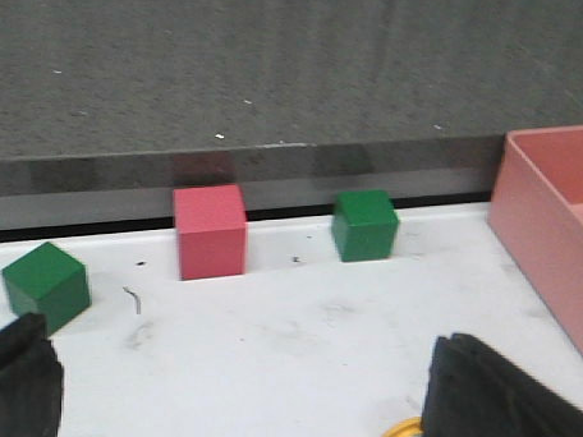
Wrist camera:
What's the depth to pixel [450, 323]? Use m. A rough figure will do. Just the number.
0.55
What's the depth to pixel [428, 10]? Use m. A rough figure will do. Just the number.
0.82
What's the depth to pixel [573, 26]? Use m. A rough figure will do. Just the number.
0.82
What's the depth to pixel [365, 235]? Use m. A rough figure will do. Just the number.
0.57
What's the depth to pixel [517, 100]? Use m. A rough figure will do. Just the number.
0.66
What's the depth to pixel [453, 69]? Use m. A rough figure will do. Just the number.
0.70
